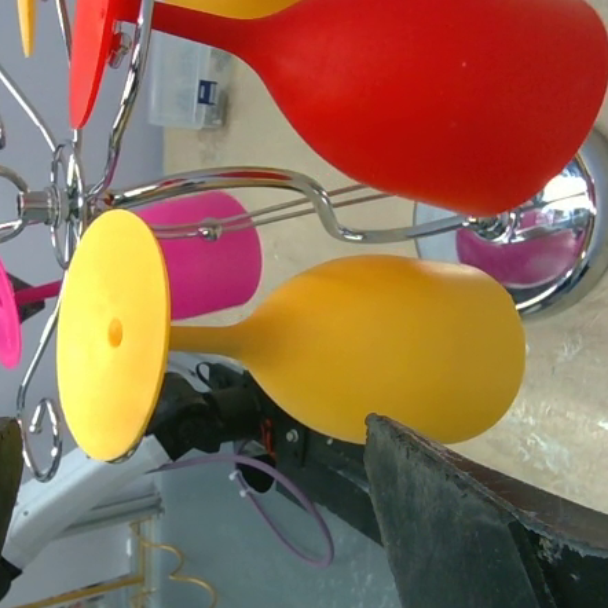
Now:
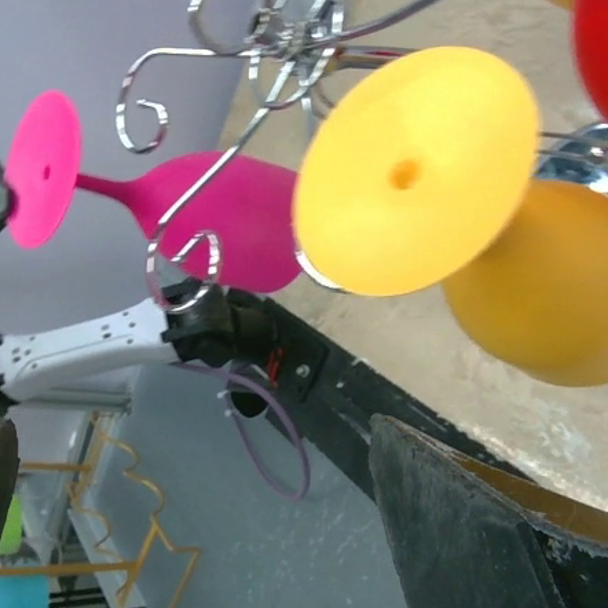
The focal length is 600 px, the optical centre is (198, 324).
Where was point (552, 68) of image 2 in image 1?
hidden
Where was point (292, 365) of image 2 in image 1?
[282, 432]
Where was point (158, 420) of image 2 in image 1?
[189, 514]
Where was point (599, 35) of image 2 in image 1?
[300, 127]
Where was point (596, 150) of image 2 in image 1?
hidden
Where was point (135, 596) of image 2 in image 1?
out of view
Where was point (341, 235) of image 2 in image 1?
[88, 407]
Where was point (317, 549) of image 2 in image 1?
out of view
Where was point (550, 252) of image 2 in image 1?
[325, 343]
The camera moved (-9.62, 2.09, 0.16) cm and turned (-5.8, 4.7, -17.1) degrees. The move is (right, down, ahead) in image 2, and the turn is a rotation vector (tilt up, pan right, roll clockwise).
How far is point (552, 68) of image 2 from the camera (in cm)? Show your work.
Same point in image 1: hidden, so can't triangulate
Depth by eye ≈ 47.8 cm
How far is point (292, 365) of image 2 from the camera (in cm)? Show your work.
Same point in image 1: (282, 432)
Lens distortion: small
Corrected for the turn = (282, 432) rotated by (5.8, -4.7, 17.1) degrees = (206, 383)
Disparity in x = 206 − 292 = -86 px
Pixels from centre = 206 − 198 = 8 px
Depth = (focal length × move right − pixels from centre × move ahead) / disparity = (600 × (-9.62) − 8 × 0.16) / (-86) = (-5772 − 1.28) / (-86) = -5773.28 / (-86) = 67.1 cm
